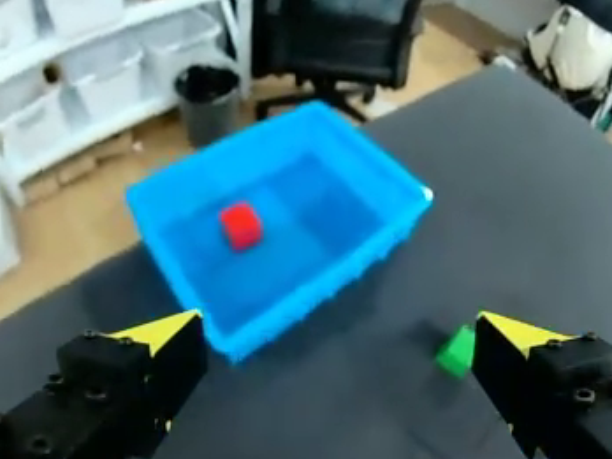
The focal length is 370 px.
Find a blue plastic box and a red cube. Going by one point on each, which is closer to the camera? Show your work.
Blue plastic box: pixel (333, 199), depth ≈ 40.5 cm
Red cube: pixel (240, 217), depth ≈ 33.2 cm
Comparison: 33.2 < 40.5
Answer: red cube
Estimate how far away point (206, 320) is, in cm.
23.1
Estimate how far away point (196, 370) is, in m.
0.097
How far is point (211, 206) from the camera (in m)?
0.368
